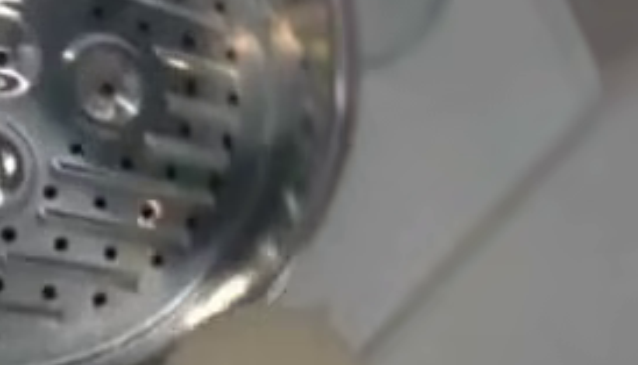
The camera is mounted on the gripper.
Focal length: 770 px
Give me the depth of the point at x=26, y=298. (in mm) 341 mm.
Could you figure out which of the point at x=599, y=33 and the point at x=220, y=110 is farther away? The point at x=599, y=33.
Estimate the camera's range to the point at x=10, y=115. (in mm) 350 mm.
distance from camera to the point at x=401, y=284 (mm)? 649 mm.
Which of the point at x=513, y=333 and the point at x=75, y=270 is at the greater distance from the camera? The point at x=513, y=333.
